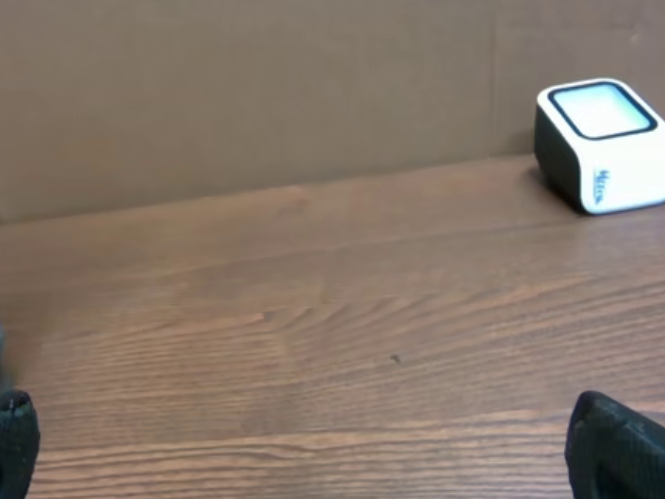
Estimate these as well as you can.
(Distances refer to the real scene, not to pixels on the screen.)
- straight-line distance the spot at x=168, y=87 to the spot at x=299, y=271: 30 cm.
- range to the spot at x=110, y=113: 61 cm.
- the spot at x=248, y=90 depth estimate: 59 cm.
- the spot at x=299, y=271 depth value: 46 cm.
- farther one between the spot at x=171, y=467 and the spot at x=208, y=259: The spot at x=208, y=259.
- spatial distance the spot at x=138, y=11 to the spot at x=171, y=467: 49 cm.
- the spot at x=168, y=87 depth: 59 cm.
